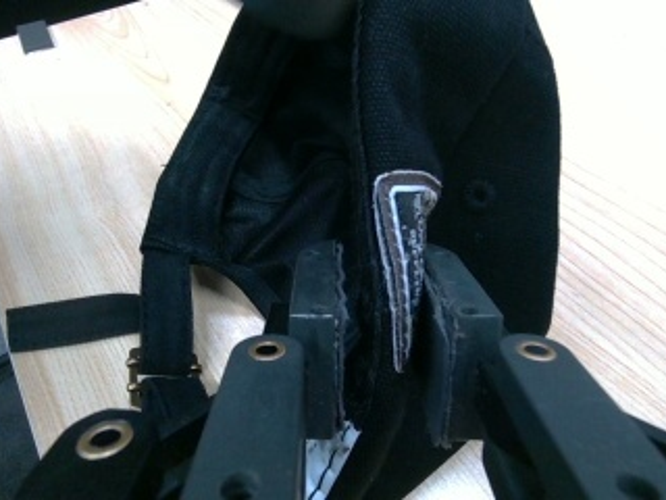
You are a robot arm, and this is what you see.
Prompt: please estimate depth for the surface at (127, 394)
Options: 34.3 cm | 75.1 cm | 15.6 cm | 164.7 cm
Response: 15.6 cm

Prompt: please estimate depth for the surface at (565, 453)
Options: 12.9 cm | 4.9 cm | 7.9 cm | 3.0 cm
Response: 4.9 cm

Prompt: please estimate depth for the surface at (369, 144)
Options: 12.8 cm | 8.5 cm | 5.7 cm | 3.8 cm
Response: 8.5 cm

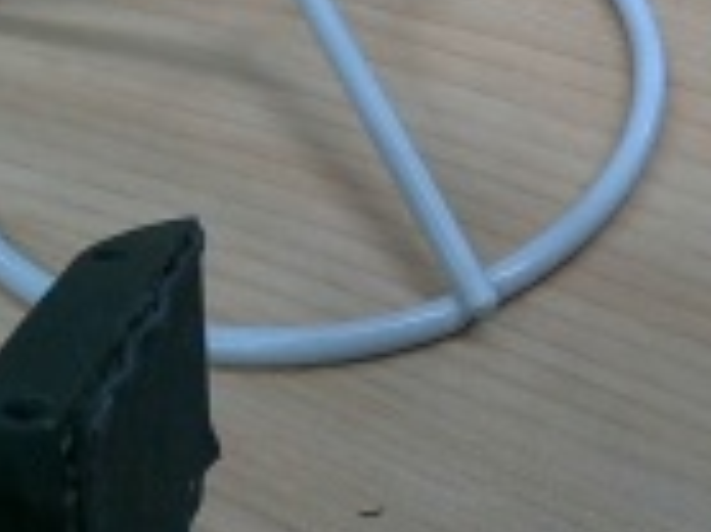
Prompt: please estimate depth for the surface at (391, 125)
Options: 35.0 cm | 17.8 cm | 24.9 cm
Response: 17.8 cm

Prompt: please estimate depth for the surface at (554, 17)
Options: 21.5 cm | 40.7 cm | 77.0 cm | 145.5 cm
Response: 21.5 cm

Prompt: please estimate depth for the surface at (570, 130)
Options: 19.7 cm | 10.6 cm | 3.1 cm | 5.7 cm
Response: 19.7 cm

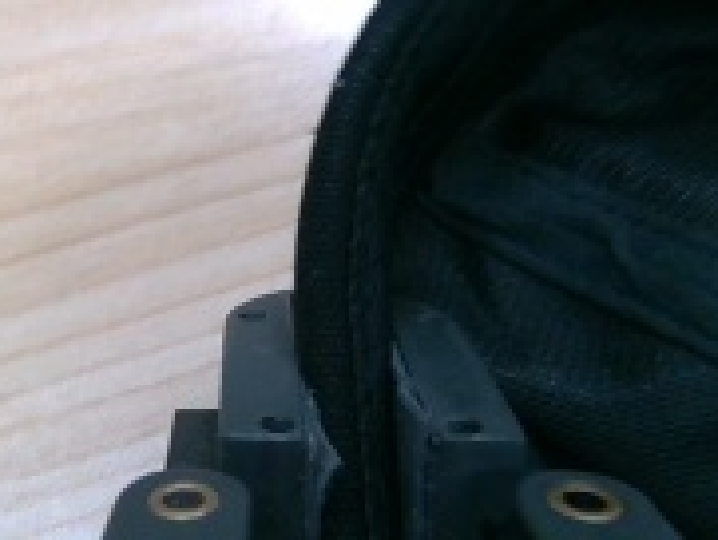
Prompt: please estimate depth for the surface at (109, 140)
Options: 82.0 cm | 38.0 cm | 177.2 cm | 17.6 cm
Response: 17.6 cm

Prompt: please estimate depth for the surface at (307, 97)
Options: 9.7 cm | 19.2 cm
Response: 19.2 cm

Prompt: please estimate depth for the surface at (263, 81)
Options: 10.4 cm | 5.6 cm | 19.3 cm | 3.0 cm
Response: 19.3 cm

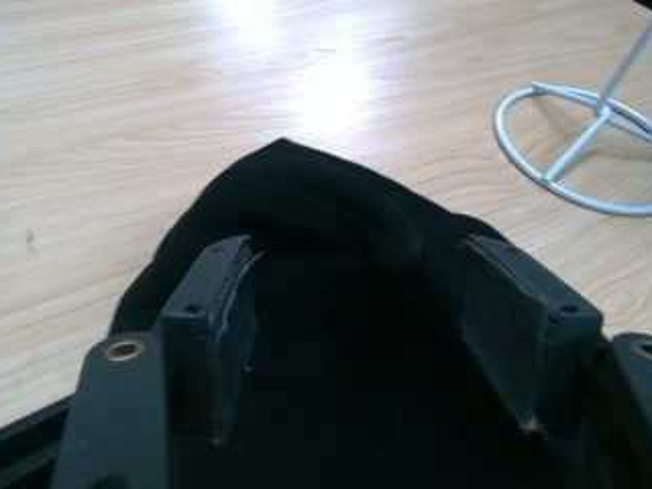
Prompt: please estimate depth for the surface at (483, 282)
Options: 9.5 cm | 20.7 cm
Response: 9.5 cm

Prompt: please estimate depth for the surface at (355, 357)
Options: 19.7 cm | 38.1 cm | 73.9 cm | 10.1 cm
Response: 19.7 cm

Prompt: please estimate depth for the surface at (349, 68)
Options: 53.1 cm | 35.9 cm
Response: 35.9 cm

